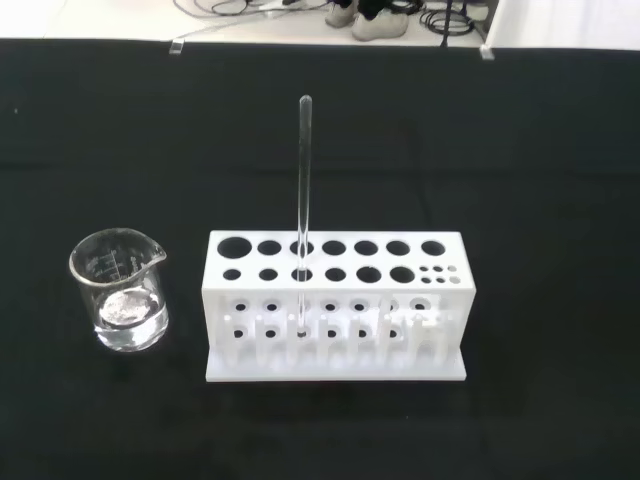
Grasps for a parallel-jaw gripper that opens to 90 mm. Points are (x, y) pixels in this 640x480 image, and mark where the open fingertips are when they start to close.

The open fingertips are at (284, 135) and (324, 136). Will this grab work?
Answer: Yes

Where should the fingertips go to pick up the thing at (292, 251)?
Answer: [[291, 120], [331, 134]]

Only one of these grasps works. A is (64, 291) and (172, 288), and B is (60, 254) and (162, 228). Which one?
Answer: A

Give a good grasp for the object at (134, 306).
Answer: [[68, 292], [175, 263]]

